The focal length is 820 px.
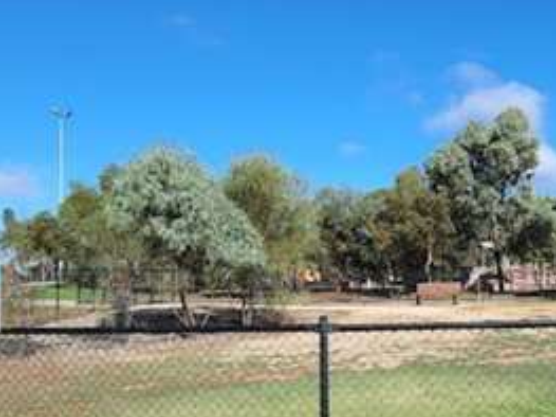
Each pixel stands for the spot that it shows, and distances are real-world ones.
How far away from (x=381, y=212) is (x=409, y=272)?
441 centimetres

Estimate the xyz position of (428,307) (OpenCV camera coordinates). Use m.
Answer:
(6.67, 4.44, 35.63)

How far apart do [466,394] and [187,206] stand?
600 inches

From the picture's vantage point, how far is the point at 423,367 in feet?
47.8

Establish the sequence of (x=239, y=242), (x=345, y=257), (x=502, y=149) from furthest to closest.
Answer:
(x=345, y=257) > (x=502, y=149) > (x=239, y=242)

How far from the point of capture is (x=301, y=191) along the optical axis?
31.5 meters

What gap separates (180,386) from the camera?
46.2 ft

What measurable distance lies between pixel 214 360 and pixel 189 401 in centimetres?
531

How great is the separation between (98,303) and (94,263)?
1.30m

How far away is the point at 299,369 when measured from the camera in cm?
1543

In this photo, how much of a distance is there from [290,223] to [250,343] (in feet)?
32.2

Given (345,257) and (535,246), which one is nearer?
(535,246)

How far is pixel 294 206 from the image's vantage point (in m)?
30.4

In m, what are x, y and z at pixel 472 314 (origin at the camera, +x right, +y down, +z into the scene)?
(7.34, 4.03, 30.05)

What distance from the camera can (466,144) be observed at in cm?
4918

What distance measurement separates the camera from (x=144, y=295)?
27.6 m

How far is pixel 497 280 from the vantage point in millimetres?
52120

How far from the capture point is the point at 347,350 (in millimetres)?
18658

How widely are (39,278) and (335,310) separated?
1760cm

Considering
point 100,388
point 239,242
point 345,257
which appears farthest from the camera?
point 345,257

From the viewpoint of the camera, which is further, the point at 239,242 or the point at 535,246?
the point at 535,246

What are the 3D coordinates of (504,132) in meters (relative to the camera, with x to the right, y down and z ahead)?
(13.78, -4.67, 48.36)

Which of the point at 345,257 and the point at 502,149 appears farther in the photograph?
the point at 345,257
